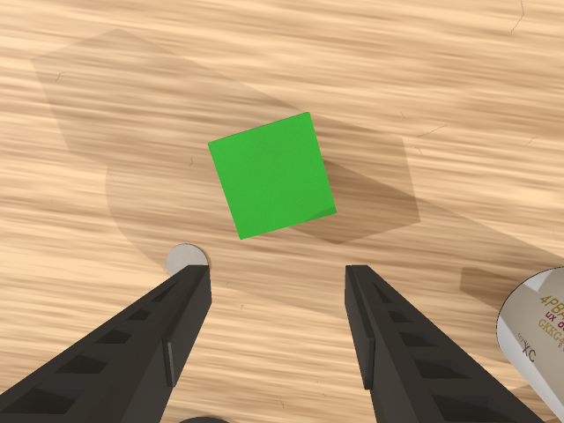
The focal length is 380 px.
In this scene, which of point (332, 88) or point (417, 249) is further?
point (417, 249)

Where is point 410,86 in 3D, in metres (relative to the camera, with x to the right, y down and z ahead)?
(0.069, -0.067, 0.203)

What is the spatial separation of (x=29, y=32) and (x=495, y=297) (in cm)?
30.5

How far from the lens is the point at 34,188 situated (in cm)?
22.4

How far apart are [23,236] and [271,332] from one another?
16.4 cm

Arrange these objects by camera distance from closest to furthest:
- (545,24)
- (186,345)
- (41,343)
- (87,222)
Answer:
(186,345)
(545,24)
(87,222)
(41,343)

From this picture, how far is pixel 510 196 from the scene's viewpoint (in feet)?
0.710

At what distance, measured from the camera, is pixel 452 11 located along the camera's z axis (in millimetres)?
194

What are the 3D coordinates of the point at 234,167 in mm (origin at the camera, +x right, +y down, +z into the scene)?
(-21, -20, 170)

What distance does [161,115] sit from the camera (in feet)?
0.694

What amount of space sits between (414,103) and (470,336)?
14.8 cm

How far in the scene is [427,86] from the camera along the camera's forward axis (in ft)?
0.666

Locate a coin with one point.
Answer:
(184,257)

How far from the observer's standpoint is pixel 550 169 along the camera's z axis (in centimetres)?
21.2

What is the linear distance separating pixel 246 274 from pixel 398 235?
9.5 cm

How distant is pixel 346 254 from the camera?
0.749 feet

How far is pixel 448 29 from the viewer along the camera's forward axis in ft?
0.642

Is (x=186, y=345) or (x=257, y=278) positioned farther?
(x=257, y=278)

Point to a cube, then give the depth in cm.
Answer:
[273,175], 17.0 cm
